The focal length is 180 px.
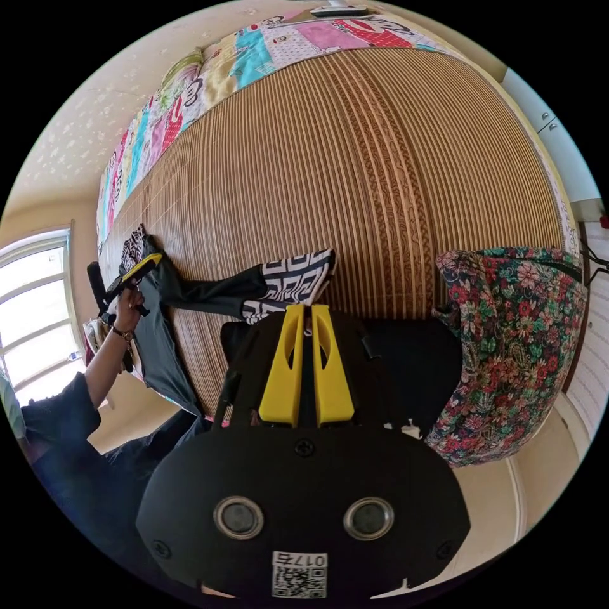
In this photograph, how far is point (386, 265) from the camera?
142 millimetres

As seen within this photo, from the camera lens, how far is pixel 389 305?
149 mm

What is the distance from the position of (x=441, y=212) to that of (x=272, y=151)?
7.11 inches

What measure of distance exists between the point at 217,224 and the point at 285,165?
0.109m

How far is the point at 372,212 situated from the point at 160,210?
1.176 ft

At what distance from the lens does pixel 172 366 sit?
30.9 centimetres

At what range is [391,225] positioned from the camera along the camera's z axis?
0.130 metres

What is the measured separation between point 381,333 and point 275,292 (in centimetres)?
11.1

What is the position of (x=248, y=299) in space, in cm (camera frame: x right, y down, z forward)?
(-6.1, -1.2, 19.1)

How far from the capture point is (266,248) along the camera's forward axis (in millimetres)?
178

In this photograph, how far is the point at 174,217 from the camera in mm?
220

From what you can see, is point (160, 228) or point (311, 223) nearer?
point (311, 223)

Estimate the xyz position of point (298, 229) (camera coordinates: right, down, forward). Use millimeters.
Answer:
(-4, -77, 161)

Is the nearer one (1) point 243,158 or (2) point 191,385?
(1) point 243,158

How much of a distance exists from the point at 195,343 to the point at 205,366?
4.3 cm

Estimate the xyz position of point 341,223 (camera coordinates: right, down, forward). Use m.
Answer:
(0.035, -0.077, 0.145)

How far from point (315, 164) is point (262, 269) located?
0.394 ft

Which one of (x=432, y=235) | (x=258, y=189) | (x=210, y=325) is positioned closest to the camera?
(x=432, y=235)

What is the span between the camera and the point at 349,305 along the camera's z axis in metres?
0.163

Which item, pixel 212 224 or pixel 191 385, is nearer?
pixel 212 224

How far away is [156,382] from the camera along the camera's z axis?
37.5 cm

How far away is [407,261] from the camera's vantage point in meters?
0.133

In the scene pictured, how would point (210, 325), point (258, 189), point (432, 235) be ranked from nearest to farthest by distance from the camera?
1. point (432, 235)
2. point (258, 189)
3. point (210, 325)
